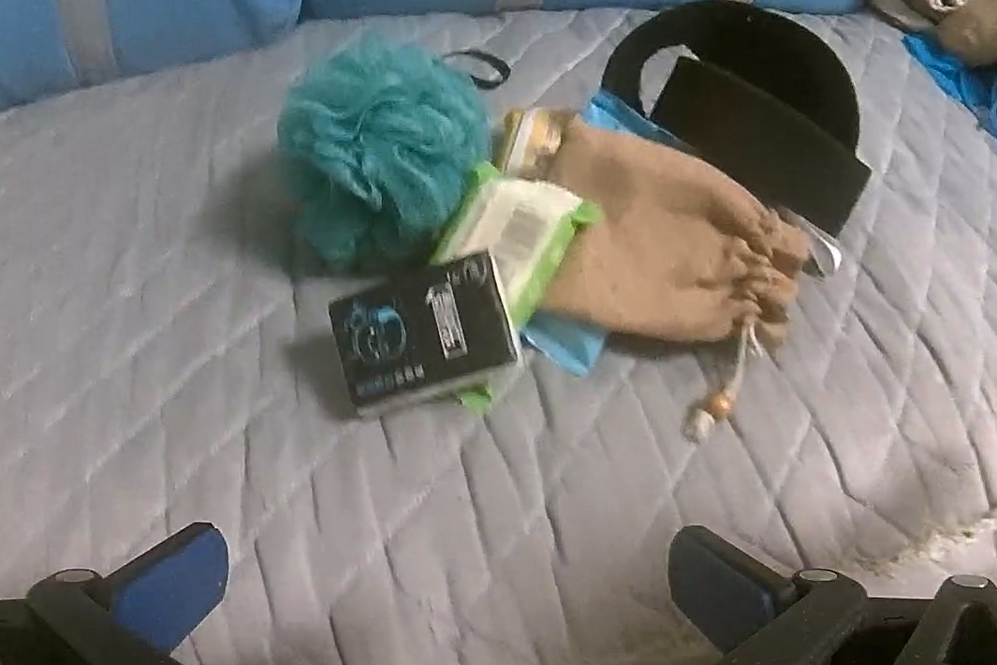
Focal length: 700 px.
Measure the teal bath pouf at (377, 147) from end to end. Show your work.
Actual span ≈ 11.8 cm
Endpoints: (307, 246), (441, 58)
Span in pixels = √((441 - 307)² + (246 - 58)²) = 231 px
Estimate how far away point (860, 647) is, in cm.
7.9
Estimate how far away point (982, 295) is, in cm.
33.9
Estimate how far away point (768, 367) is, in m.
0.317
